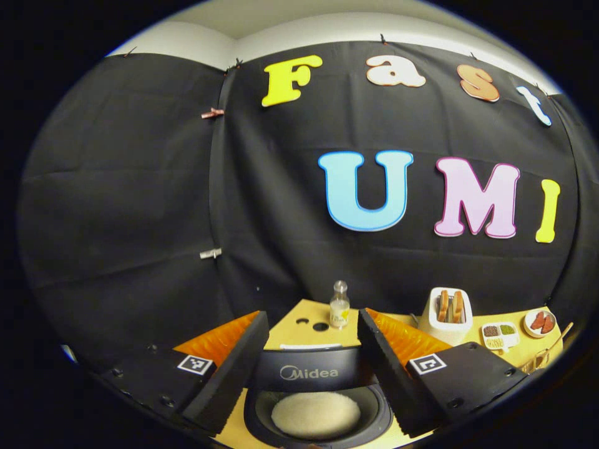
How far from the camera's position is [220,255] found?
33.78 inches

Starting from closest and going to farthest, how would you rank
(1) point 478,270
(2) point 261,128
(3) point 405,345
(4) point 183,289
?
(3) point 405,345 → (1) point 478,270 → (4) point 183,289 → (2) point 261,128

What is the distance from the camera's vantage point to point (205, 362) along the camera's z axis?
65mm

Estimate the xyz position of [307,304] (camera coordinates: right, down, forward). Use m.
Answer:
(0.027, 0.361, 0.732)

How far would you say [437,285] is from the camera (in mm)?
557

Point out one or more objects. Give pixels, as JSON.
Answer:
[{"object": "open rice cooker", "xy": [313, 380]}]

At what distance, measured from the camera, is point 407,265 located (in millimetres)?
601

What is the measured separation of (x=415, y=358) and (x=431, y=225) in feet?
2.04

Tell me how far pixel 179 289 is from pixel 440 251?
988mm

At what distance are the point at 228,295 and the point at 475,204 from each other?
3.663 ft

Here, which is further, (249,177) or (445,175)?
(249,177)

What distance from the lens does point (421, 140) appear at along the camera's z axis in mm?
519

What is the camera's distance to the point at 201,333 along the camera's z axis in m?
0.69

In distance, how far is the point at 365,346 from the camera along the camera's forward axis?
108 mm

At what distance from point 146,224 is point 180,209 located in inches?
6.59

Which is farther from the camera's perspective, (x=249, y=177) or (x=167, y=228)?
(x=249, y=177)

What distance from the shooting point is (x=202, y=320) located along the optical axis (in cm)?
72.1

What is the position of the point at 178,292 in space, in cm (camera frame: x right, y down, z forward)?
(-49.3, 30.2, 64.9)
